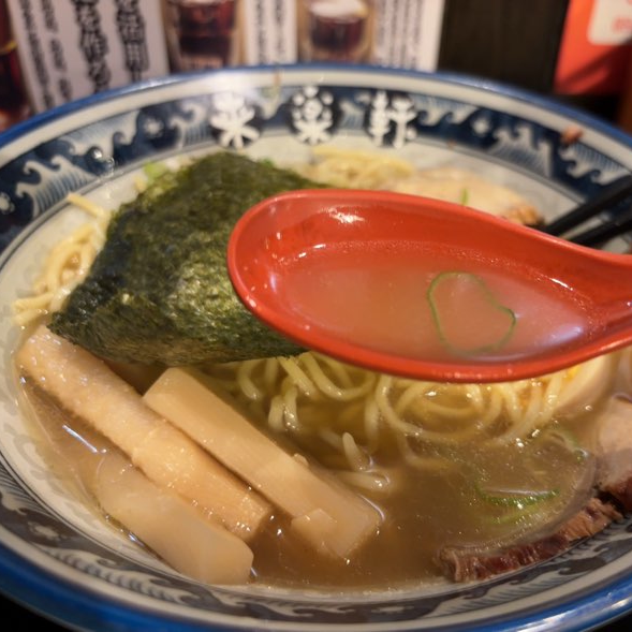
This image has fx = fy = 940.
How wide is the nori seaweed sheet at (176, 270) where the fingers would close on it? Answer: 0.065 m.
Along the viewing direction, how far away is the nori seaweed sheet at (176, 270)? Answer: 0.241 m.
